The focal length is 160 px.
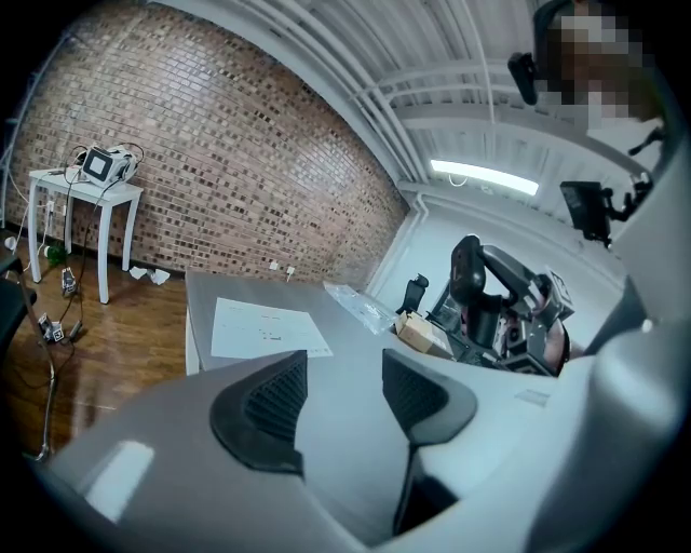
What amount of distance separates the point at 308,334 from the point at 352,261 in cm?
244.6

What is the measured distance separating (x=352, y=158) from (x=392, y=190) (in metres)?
1.081

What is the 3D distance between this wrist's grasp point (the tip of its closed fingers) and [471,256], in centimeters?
17.5

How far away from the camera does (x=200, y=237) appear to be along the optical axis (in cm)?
123.8

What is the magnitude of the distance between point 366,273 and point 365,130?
249.0 cm

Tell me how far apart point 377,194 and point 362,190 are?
1.206ft

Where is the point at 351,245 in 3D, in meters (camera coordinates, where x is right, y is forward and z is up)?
(0.087, 2.671, 0.488)

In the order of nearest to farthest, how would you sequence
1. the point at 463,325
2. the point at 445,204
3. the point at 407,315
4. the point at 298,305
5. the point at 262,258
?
the point at 463,325
the point at 298,305
the point at 407,315
the point at 262,258
the point at 445,204

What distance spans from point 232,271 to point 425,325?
193.7cm

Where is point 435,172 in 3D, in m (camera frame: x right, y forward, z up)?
(1.594, 2.411, 1.837)

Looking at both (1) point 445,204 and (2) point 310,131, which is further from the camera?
(1) point 445,204

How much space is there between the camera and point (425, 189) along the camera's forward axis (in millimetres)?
2369

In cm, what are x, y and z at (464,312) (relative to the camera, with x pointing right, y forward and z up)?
(16.8, 19.8, -5.3)

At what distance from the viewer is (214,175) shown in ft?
3.547

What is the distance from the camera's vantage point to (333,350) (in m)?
0.464

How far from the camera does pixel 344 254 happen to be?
2.667 metres

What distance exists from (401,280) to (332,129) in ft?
8.708

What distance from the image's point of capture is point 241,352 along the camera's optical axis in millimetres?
291

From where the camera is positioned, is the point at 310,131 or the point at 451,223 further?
the point at 451,223

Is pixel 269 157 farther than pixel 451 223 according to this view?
No

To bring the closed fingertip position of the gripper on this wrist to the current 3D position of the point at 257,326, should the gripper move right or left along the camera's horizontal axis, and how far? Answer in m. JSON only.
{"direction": "left", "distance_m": 0.242}

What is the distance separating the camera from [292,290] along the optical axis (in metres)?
0.704

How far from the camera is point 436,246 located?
277.3 centimetres

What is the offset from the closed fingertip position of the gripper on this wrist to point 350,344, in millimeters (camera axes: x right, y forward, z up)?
(7, 435, -189)

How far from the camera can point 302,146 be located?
1.450 meters

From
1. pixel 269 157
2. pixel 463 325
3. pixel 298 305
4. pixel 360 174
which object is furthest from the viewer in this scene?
pixel 360 174

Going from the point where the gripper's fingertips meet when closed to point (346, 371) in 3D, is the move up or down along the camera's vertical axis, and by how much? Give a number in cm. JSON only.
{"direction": "down", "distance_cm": 20.9}
